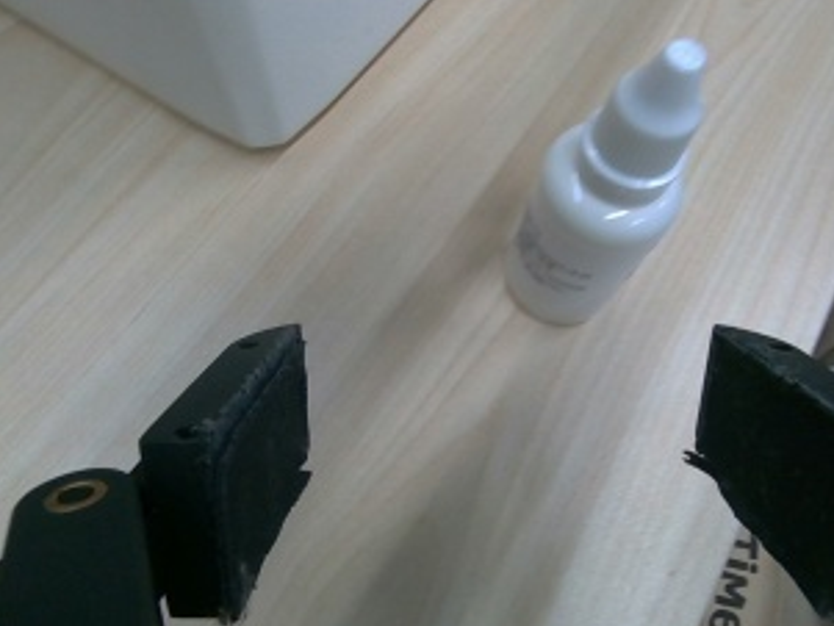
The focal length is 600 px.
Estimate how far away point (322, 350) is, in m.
0.16
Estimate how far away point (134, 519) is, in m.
0.06
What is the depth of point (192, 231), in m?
0.17
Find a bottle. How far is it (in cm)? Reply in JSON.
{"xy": [608, 200], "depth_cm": 11.9}
